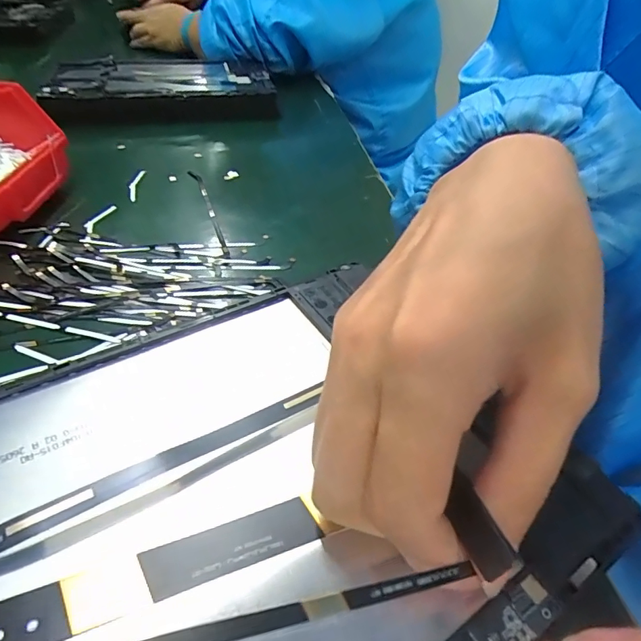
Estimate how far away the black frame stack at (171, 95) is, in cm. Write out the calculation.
Edge pixels: (35, 93), (276, 87)
Physical span ≈ 28.0 cm
Span in the image = √((276 - 35)² + (93 - 87)²) = 241 px
Focal length ≈ 450 px
Distance = focal length × physical span / span in the image = 450 × 28.0 / 241 = 52.3 cm
